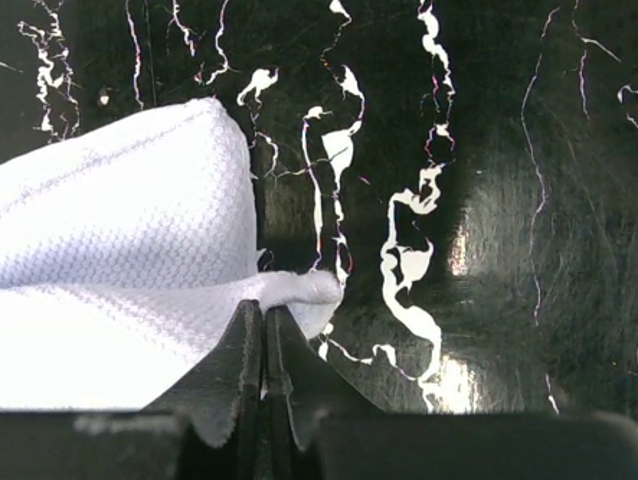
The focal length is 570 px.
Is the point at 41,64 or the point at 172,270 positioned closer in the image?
the point at 172,270

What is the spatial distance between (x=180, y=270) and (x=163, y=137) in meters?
0.065

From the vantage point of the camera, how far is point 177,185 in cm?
24.9

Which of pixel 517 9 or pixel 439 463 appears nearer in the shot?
pixel 439 463

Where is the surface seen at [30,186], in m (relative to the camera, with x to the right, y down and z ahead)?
(-0.146, -0.027, 0.273)

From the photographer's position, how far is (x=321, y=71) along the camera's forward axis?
0.837 ft

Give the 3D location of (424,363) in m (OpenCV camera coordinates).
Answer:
(0.048, 0.057, 0.266)

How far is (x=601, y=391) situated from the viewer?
0.253m

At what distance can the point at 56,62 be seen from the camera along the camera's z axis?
0.912 feet

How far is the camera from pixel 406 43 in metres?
0.247

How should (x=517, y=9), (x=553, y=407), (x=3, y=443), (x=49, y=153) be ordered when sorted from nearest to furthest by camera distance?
1. (x=3, y=443)
2. (x=517, y=9)
3. (x=553, y=407)
4. (x=49, y=153)

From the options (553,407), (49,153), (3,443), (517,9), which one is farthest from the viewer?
(49,153)

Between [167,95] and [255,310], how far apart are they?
17.0 centimetres

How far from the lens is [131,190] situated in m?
0.251

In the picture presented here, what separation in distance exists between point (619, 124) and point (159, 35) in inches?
8.15

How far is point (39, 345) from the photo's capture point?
19.9cm

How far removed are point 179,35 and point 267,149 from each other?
0.069m

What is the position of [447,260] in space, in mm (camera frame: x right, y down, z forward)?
(57, 9, 257)

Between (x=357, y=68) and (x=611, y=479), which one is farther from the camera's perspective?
(x=357, y=68)

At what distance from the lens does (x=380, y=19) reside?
0.812 ft

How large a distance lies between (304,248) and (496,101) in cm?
10.5

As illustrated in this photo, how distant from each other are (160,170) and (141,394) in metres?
0.111

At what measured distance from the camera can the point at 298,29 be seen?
0.834 ft
